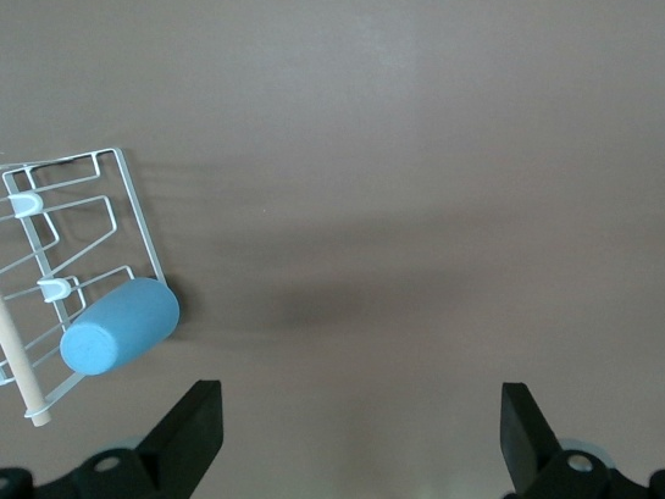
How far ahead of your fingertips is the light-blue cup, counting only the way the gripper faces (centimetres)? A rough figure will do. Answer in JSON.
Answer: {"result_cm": 32}
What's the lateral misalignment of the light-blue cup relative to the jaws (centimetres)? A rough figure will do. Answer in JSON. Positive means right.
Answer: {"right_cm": -26}
